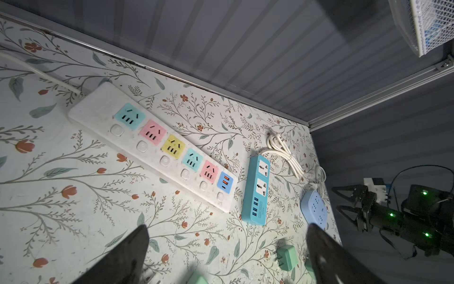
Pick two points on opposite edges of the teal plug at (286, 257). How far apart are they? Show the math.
Physical span ≈ 4.9 cm
Opposite edges: (277, 260), (296, 256)
Span in the image = sqrt((296 - 277)^2 + (260 - 256)^2) = 19 px
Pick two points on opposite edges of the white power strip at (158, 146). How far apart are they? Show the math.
Physical span ≈ 7.9 cm
Opposite edges: (144, 167), (171, 128)
Span in the image = sqrt((171 - 144)^2 + (167 - 128)^2) = 47 px
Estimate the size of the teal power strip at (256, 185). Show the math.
Physical span ≈ 15.8 cm
Opposite edges: (253, 224), (259, 155)
Span in the image = sqrt((259 - 253)^2 + (224 - 155)^2) = 69 px
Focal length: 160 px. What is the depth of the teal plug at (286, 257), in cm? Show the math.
Depth = focal length * physical span / span in the image = 160 * 4.9 / 19 = 41.3 cm
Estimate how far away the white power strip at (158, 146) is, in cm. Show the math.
Depth = focal length * physical span / span in the image = 160 * 7.9 / 47 = 26.9 cm
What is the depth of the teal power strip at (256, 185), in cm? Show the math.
Depth = focal length * physical span / span in the image = 160 * 15.8 / 69 = 36.6 cm
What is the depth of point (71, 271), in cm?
19.6
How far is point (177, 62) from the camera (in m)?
0.40
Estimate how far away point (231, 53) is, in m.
0.39
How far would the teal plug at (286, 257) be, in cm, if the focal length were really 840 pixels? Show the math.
Depth = focal length * physical span / span in the image = 840 * 4.9 / 19 = 216.6 cm
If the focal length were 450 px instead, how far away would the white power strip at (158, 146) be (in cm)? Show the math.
Depth = focal length * physical span / span in the image = 450 * 7.9 / 47 = 75.6 cm
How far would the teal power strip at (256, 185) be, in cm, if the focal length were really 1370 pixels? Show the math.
Depth = focal length * physical span / span in the image = 1370 * 15.8 / 69 = 313.7 cm
